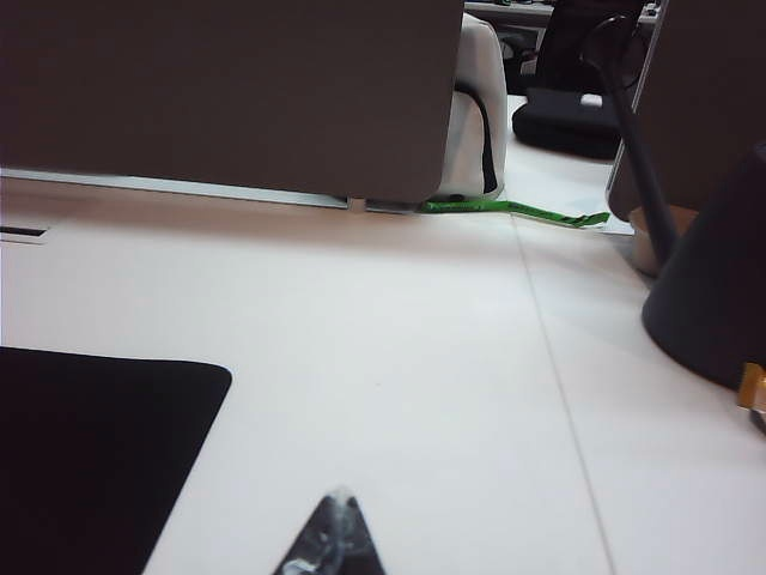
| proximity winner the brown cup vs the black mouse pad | the black mouse pad |
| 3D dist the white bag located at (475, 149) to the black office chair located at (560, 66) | 2.520 meters |
